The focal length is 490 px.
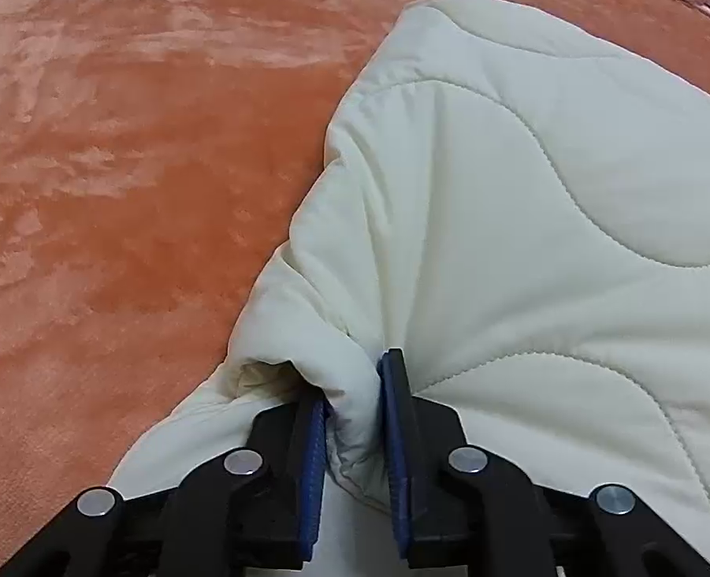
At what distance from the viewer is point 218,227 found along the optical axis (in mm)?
151

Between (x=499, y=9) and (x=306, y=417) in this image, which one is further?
(x=499, y=9)

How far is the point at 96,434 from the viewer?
0.10m

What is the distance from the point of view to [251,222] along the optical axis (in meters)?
0.15

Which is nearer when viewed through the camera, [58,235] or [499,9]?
[58,235]

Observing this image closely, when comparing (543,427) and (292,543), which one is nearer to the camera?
(292,543)

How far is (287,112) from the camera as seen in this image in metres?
0.20

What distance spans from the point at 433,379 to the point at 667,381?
60mm

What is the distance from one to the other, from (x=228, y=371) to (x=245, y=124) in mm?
113

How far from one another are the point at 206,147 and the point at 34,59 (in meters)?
0.12

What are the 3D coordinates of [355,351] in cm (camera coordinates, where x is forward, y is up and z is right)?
(11.0, -1.4, 0.0)

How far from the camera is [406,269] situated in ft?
0.42

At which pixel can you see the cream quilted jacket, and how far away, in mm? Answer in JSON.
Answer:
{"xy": [630, 236], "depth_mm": 123}

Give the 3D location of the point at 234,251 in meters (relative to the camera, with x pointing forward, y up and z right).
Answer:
(0.147, 0.011, -0.037)

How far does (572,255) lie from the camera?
4.82 inches

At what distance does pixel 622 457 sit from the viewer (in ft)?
0.31

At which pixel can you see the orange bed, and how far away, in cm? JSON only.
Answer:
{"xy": [39, 141], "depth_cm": 15.7}

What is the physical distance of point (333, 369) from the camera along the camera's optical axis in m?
0.10

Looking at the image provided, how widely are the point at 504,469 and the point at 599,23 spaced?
502 mm
